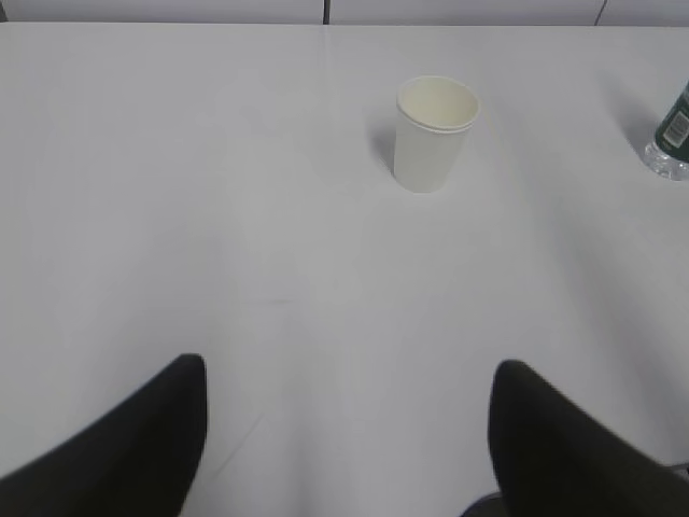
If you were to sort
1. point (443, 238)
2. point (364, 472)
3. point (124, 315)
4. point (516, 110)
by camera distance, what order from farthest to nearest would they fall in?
1. point (516, 110)
2. point (443, 238)
3. point (124, 315)
4. point (364, 472)

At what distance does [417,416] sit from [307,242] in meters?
0.168

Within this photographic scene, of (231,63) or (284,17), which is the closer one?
(231,63)

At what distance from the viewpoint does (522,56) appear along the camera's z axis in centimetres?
66.7

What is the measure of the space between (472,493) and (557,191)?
0.301 meters

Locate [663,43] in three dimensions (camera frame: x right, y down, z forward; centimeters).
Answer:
(42.7, -26.4, 71.4)

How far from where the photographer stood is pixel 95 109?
21.18 inches

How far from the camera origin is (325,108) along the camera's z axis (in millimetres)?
571

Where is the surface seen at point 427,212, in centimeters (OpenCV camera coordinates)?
(7.6, -2.6, 48.1)

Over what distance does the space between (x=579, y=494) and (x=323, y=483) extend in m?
0.270

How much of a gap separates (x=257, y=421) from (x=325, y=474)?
55mm

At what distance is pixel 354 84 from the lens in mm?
603

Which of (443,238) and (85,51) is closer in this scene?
(443,238)

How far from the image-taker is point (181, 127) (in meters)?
0.530

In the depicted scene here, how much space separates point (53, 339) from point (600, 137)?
547 millimetres

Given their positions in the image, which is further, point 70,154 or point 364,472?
point 70,154

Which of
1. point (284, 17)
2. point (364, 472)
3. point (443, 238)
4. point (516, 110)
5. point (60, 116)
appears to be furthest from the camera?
point (284, 17)

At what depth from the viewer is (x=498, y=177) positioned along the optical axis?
51.9cm

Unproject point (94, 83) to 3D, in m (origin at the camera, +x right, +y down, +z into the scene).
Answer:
(-0.265, -0.167, 0.565)

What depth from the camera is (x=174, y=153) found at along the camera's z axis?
1.657ft

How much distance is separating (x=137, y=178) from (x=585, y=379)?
0.404m

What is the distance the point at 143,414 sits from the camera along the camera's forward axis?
0.090 metres

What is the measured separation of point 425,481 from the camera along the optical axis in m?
0.330
